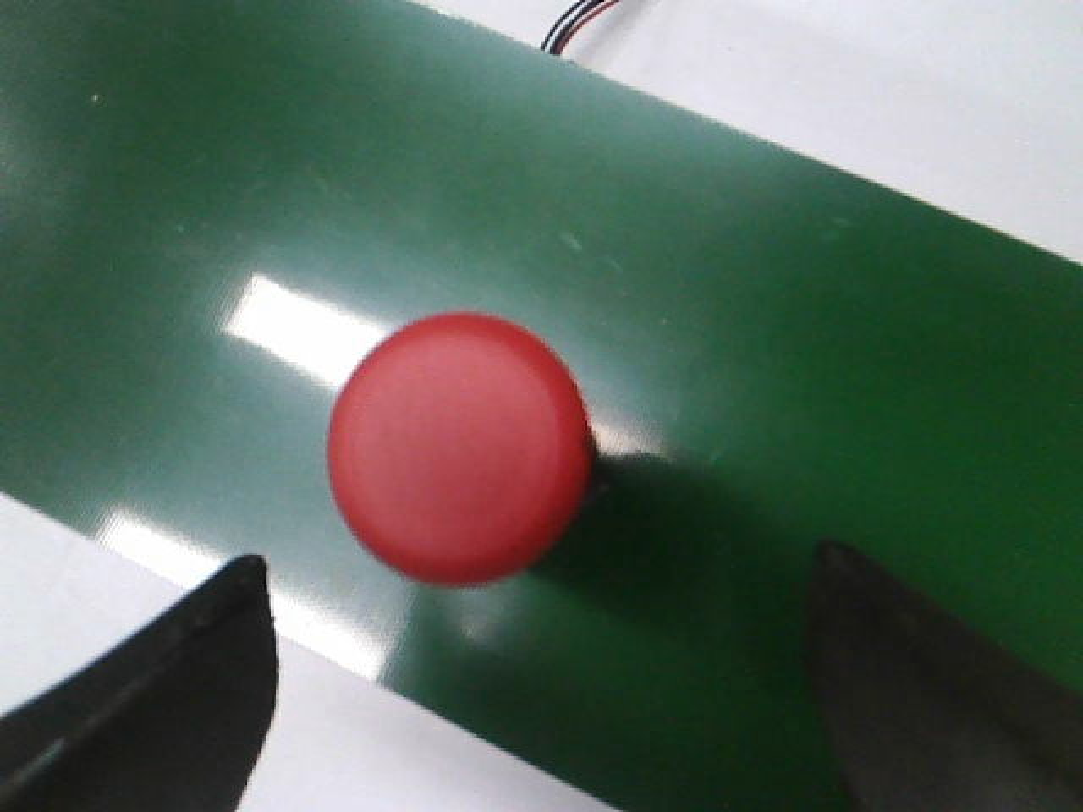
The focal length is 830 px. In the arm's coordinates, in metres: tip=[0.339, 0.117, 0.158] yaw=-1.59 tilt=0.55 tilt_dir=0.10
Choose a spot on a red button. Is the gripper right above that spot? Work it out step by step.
Red button: pixel (461, 449)
Going straight down, the gripper lands at: (578, 586)
Offset right in the picture: about -0.008 m
Offset up in the picture: about 0.021 m
Picture right, in the arm's axes = (cos(yaw), sin(yaw)) = (cos(-1.59), sin(-1.59)) = (-0.019, -1.000)
Picture up, in the arm's axes = (-sin(yaw), cos(yaw)) = (1.000, -0.019)
Move = offset right * picture right + offset up * picture up = -0.008 * (-0.019, -1.000) + 0.021 * (1.000, -0.019) = (0.021, 0.008) m
Goal = tip + move = (0.339, 0.117) + (0.021, 0.008) = (0.360, 0.125) m
Length of the move = sqrt(0.021^2 + 0.008^2) = 0.022 m
Lined up (within 0.02 m)? 0.022 >= 0.02, so no
